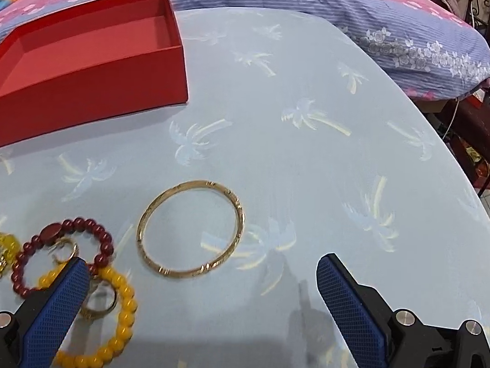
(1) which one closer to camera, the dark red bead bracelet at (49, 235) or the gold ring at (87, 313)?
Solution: gold ring
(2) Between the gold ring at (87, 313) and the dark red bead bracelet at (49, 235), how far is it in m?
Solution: 0.055
